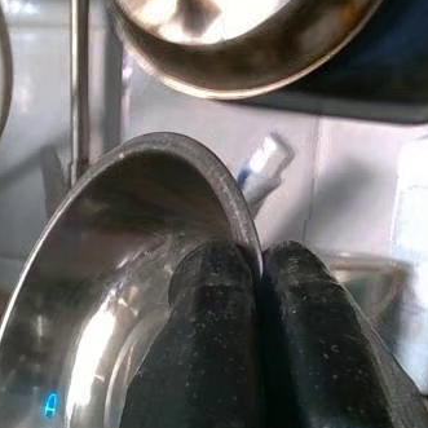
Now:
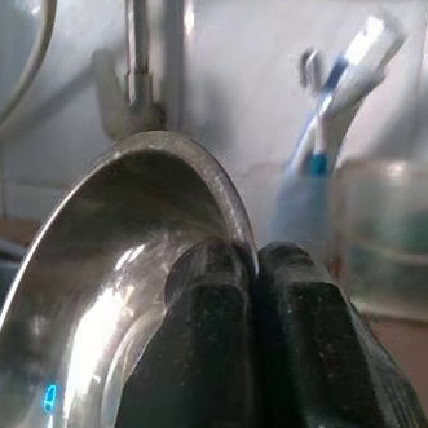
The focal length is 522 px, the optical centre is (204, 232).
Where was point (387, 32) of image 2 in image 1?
[280, 149]
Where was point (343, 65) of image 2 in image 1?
[247, 172]
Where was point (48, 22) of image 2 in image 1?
[3, 113]
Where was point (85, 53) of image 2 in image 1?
[33, 144]
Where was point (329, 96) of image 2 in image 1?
hidden
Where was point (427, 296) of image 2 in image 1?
hidden
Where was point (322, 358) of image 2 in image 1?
on the gripper
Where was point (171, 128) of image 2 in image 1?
hidden
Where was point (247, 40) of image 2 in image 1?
hidden
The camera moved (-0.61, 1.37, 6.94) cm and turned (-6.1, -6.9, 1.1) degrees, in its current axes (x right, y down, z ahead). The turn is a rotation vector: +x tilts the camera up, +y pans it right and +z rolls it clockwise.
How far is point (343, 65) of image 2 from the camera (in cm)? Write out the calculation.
In image 1: (247, 172)
Lens distortion: small
Corrected for the turn = (247, 172) rotated by (6.1, 6.9, -1.1) degrees = (311, 112)
Disparity in y = 112 − 65 = 47 px
Pixels from centre = 112 − 232 = -120 px
Depth = (focal length × move down − pixels from centre × move ahead) / disparity = (522 × 1.37 − (-120) × 6.94) / 47 = (715.14 − (-832.8)) / 47 = 1547.94 / 47 = 32.9 cm
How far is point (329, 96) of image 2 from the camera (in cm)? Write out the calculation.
In image 1: hidden, so can't triangulate
Depth ≈ 32.9 cm
